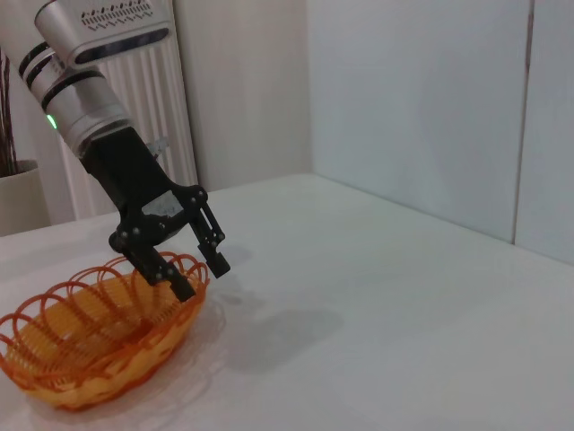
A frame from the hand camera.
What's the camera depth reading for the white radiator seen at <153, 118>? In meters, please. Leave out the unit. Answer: 1.528
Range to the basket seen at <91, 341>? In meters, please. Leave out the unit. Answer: 0.419
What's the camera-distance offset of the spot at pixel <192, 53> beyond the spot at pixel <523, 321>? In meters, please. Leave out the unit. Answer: 0.980
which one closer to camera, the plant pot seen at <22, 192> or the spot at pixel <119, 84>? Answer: spot at pixel <119, 84>
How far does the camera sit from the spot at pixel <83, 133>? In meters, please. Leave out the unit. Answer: 0.350
